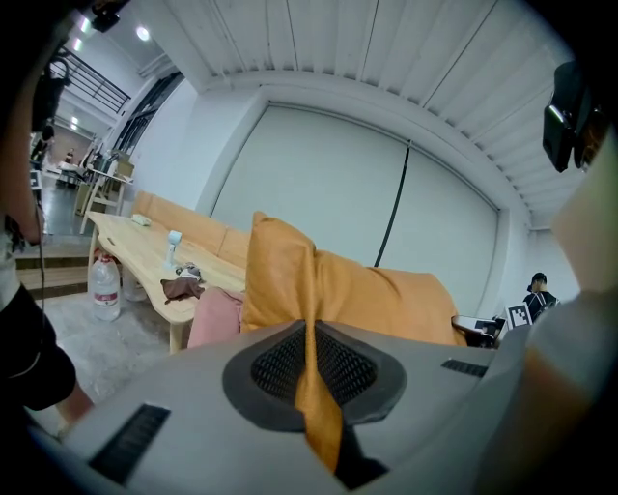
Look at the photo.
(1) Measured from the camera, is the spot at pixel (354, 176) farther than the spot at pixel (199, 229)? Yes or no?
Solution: Yes.
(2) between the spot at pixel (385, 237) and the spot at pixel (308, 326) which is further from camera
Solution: It's the spot at pixel (385, 237).
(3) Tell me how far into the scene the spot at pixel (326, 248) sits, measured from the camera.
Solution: The depth is 1.30 metres.
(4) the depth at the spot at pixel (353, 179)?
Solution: I'd say 1.30 metres.
